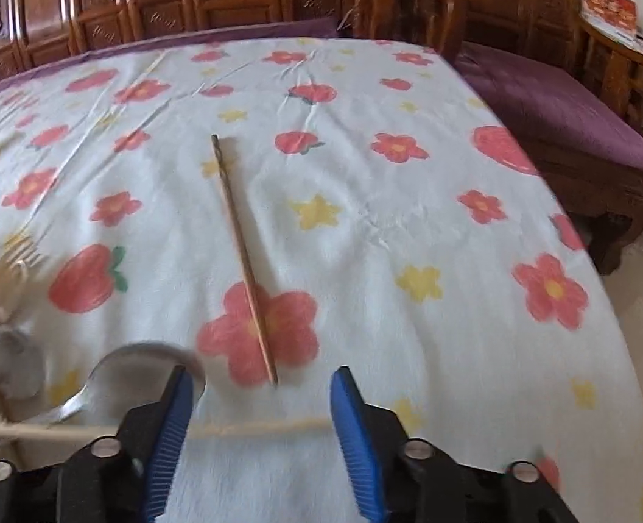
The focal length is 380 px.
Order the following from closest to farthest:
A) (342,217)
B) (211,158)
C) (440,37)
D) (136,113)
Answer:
(342,217) < (211,158) < (136,113) < (440,37)

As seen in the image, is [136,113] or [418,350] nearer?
[418,350]

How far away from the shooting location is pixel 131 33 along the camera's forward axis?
94.1 centimetres

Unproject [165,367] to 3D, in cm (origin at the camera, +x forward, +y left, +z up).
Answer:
(14.7, 6.6, -4.6)

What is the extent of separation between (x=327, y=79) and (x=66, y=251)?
0.308 meters

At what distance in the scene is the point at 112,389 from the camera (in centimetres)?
13.3

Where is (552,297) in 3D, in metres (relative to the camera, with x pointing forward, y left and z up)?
(0.192, -0.139, -0.018)

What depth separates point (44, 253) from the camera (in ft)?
0.634

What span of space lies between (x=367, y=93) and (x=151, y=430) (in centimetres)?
35.6

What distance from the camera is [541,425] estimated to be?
14.2 cm

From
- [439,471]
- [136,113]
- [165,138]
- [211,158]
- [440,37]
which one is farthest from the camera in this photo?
[440,37]

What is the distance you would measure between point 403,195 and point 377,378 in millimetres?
128

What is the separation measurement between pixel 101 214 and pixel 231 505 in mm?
197

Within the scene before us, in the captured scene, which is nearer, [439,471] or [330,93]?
[439,471]

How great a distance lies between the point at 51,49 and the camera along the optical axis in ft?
3.012

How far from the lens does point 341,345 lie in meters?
0.166

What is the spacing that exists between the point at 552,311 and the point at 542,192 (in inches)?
4.76

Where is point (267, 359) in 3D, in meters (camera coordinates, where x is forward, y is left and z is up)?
(0.158, 0.023, -0.043)

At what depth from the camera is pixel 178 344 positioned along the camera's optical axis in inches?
6.32

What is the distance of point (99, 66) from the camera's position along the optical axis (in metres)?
0.454

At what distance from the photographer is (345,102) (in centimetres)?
33.2

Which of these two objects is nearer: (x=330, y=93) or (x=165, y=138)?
(x=165, y=138)

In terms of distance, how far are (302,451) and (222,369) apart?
51mm
